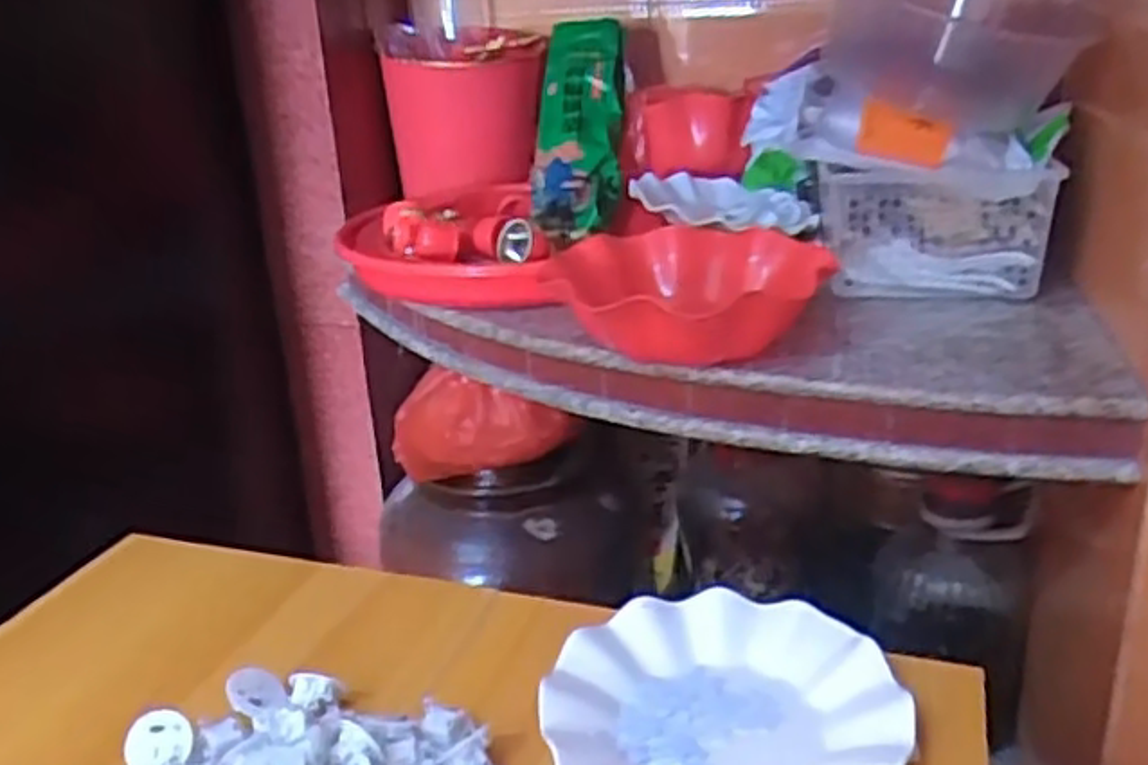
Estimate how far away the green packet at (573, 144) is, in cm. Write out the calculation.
Edge pixels: (580, 21), (574, 240)
Physical size ≈ 23.6 cm
Size in pixels = √((580 - 574)² + (240 - 21)²) = 219 px
Focal length ≈ 1020 px
Distance from the camera = focal length × physical size / size in pixels = 1020 × 23.6 / 219 = 109.9 cm
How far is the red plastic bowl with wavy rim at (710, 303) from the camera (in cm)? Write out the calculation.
Edge pixels: (552, 258), (836, 269)
Physical size ≈ 23.3 cm
Size in pixels = √((836 - 552)² + (269 - 258)²) = 284 px
Distance from the camera = focal length × physical size / size in pixels = 1020 × 23.3 / 284 = 83.7 cm
